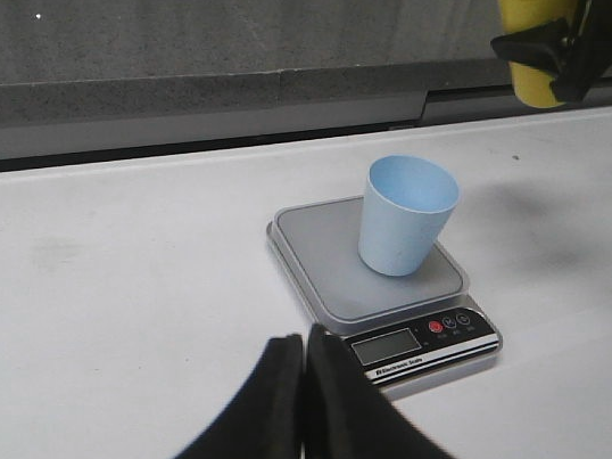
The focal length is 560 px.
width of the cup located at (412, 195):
0.064 m
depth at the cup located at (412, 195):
0.480 m
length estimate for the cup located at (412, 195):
0.100 m
